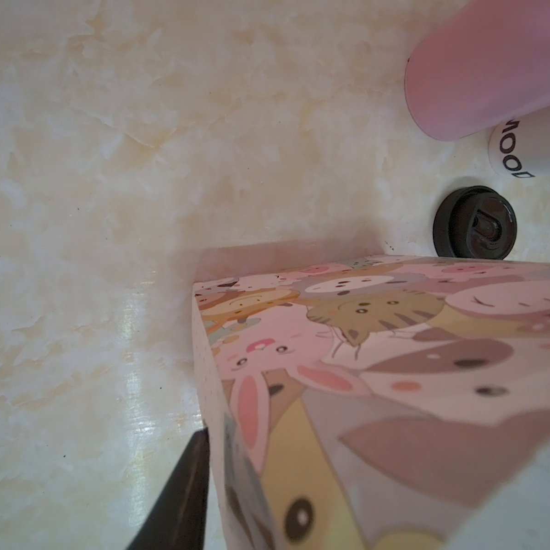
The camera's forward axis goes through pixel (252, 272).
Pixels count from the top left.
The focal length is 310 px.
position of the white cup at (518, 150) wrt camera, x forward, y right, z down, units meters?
(0.320, 0.283, -0.115)
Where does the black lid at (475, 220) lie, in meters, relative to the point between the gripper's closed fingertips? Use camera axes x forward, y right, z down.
(0.233, 0.244, -0.099)
